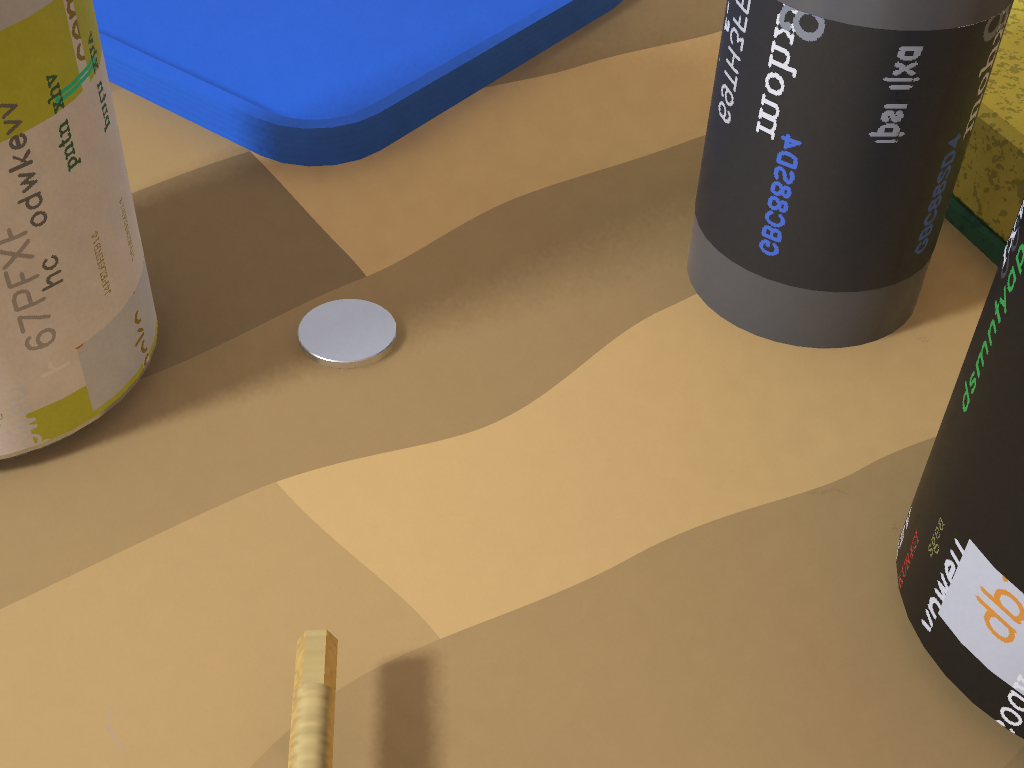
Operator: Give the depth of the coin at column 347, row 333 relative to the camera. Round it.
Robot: About 10 in.
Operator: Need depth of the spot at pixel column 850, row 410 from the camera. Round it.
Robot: That's 10 in.
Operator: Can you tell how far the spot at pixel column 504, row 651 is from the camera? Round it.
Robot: About 8 in.
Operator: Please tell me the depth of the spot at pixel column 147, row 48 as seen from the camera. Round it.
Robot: Approximately 14 in.
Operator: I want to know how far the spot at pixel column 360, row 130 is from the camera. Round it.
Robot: The spot at pixel column 360, row 130 sits about 12 in away.
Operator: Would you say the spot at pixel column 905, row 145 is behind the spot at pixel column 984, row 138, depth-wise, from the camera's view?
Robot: No
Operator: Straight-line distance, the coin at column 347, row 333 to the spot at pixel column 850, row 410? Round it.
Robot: That's roughly 4 in.
